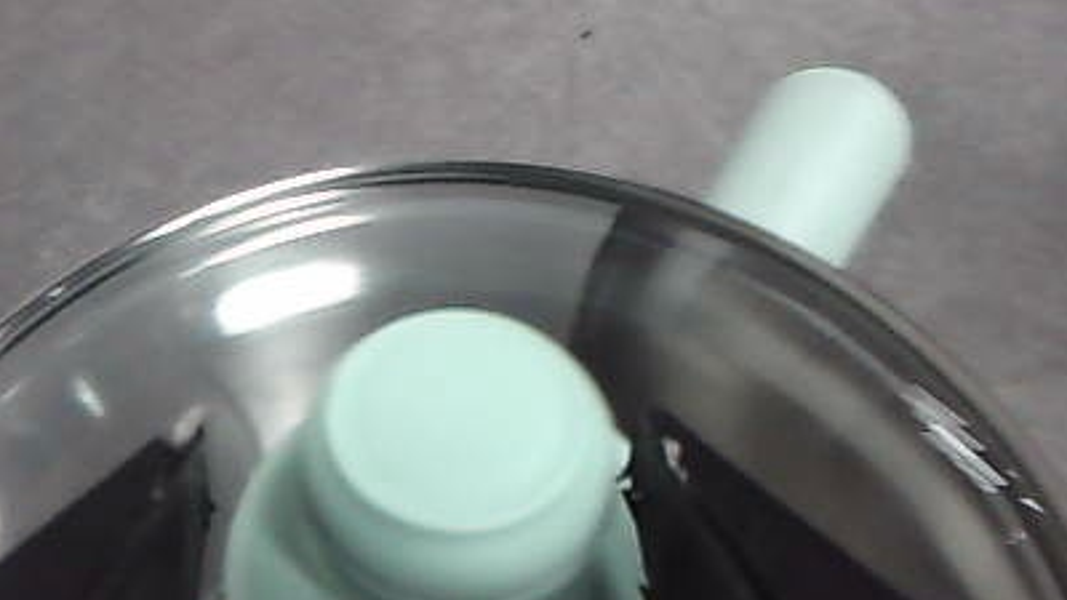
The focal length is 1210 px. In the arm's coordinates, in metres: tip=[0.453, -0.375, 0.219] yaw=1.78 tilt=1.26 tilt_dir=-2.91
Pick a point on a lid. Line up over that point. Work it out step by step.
Lid: pixel (217, 321)
Spot straight below the gripper: (432, 455)
Offset right in the image ≈ -0.038 m
Offset up in the image ≈ 0.059 m
Image right, in the arm's axes = (cos(yaw), sin(yaw)) = (cos(1.78), sin(1.78)) = (-0.208, 0.978)
Image up, in the arm's axes = (-sin(yaw), cos(yaw)) = (-0.978, -0.208)
Move = offset right · image right + offset up · image up = -0.038 · (-0.208, 0.978) + 0.059 · (-0.978, -0.208) = (-0.050, -0.049) m
New position = tip + move = (0.453, -0.375) + (-0.050, -0.049) = (0.403, -0.424) m
Length of the move = √((-0.050)² + (-0.049)²) = 0.070 m
Lined up before the move (within 0.02 m)? 0.070 ≥ 0.02, so no
